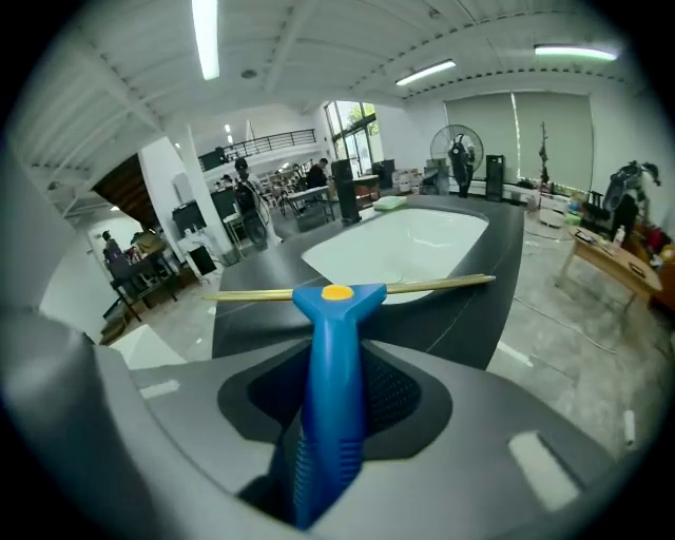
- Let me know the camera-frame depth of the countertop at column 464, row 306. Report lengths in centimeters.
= 19.1
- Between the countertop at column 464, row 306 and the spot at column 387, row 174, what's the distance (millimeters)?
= 5221
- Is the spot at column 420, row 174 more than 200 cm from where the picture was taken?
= Yes
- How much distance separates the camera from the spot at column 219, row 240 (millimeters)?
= 2447
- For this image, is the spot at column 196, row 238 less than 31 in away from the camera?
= No
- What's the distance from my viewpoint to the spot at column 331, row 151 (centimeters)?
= 627.2
